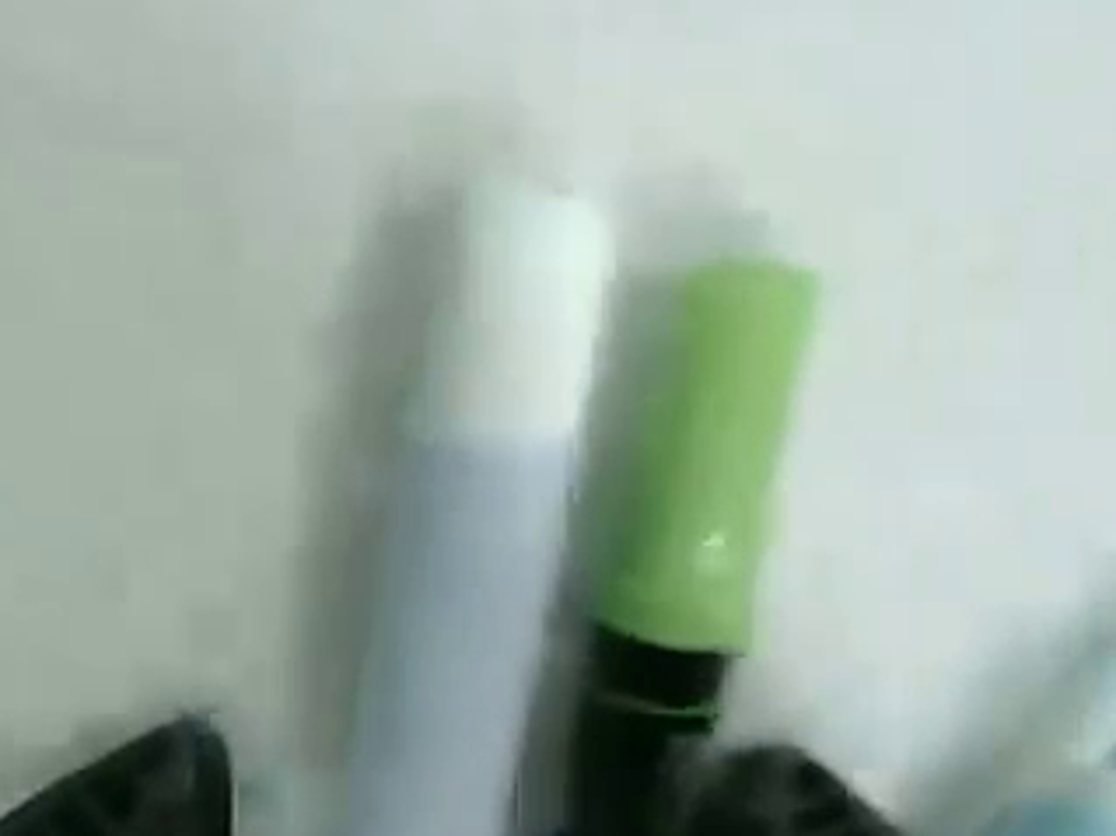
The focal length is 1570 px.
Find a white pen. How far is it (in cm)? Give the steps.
Pixel: (453, 582)
Opposite edges: (350, 774), (508, 803)
Span in the image = sqrt((508 - 350)^2 + (803 - 774)^2) = 161 px
Actual span ≈ 1.2 cm
Distance = focal length * actual span / span in the image = 1570 * 1.2 / 161 = 11.7 cm
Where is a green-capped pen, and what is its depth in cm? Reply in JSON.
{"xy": [687, 459], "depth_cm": 11.4}
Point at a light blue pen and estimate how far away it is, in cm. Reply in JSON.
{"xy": [1100, 806], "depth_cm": 12.2}
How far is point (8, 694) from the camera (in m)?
0.126
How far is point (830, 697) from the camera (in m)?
0.124
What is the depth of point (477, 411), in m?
0.110
